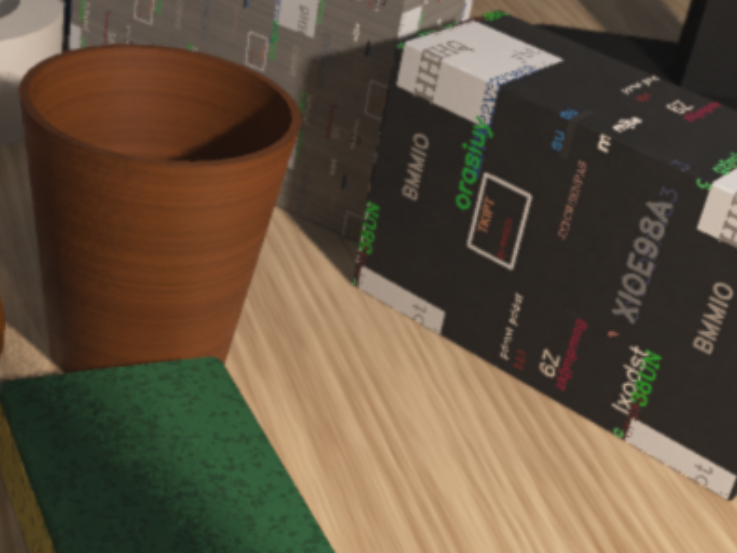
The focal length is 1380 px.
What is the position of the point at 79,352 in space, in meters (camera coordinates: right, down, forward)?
(-0.095, 0.025, 0.451)

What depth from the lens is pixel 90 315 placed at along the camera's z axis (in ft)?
1.439

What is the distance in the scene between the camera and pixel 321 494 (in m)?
0.433

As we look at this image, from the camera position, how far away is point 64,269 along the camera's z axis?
1.423 feet

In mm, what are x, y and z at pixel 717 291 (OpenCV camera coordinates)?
(112, 5, 443)

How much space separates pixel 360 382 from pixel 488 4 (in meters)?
0.430

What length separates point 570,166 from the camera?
46.3 cm

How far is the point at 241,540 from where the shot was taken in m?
0.364

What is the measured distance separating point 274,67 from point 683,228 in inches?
7.71

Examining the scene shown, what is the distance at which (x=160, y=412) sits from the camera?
406 mm

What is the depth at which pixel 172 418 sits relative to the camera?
404mm

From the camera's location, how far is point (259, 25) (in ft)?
1.831

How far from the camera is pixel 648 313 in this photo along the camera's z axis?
462 millimetres

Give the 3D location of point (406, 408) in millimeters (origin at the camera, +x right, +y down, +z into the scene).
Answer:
(13, 46, 480)
